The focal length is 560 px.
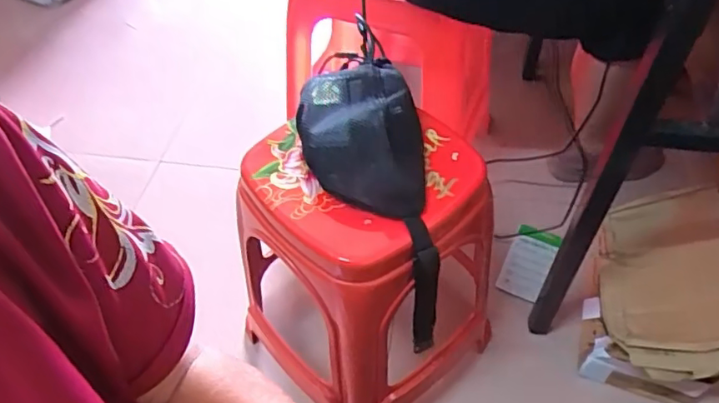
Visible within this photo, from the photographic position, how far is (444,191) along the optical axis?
0.658 meters

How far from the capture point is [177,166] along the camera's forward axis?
1.299m

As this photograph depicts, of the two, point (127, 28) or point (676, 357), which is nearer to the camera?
point (676, 357)

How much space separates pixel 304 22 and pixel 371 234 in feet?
1.551

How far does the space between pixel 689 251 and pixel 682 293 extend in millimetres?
72

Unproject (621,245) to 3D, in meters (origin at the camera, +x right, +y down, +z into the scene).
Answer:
(0.451, 0.075, 0.970)

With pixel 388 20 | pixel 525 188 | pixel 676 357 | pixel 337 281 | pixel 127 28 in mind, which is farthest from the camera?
pixel 127 28

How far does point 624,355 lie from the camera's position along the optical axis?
0.871 m

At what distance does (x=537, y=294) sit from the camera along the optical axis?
3.483 feet

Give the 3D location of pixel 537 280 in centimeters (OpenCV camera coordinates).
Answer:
(33.9, 15.0, 107.4)

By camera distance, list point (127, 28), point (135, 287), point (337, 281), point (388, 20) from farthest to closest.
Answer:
point (127, 28) → point (388, 20) → point (337, 281) → point (135, 287)

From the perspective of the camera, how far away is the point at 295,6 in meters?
0.941

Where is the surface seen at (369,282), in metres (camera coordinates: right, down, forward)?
(0.011, 0.092, 0.641)

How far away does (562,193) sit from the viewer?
3.970 ft

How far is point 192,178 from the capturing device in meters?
1.302

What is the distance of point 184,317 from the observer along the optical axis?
13.15 inches

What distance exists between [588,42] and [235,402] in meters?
0.868

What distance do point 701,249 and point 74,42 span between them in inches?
59.45

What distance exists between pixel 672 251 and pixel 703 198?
10.0 cm

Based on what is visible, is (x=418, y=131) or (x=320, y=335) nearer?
(x=418, y=131)

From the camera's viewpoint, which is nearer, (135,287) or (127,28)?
(135,287)

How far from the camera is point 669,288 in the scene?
891mm

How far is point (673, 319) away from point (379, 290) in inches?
19.76
